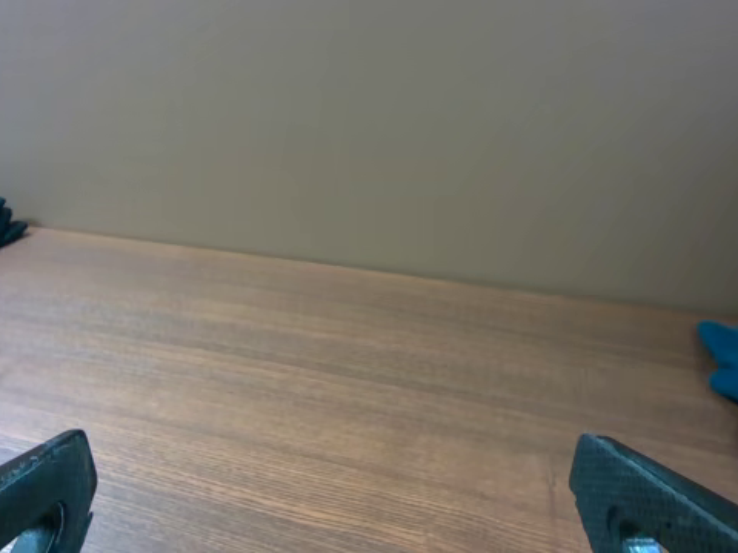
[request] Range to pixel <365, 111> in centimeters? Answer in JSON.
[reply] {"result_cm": 55.8}
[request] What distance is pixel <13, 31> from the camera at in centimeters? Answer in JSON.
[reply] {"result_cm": 58.5}
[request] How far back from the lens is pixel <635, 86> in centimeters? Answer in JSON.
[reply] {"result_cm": 50.3}
